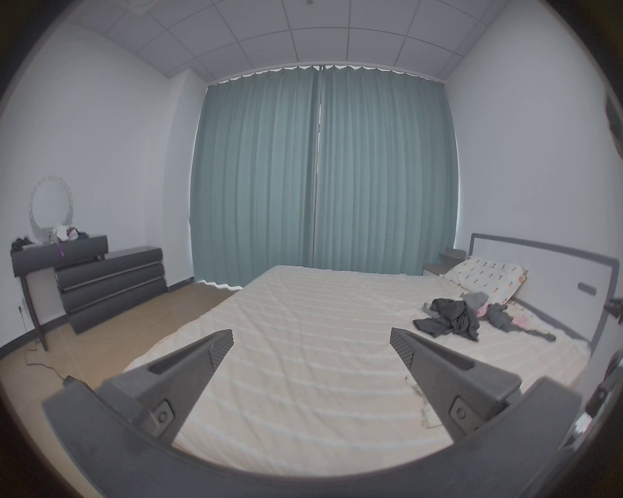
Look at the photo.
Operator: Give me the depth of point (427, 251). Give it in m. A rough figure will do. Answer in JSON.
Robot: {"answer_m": 1.73}
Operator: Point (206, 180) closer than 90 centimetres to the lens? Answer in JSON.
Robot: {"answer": false}
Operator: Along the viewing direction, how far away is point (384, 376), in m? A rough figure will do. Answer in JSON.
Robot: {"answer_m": 0.39}
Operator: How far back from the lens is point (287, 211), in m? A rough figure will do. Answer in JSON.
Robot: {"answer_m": 1.80}
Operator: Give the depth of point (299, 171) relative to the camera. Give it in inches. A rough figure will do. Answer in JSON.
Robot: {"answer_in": 67}
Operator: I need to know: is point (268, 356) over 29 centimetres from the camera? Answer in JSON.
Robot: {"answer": true}
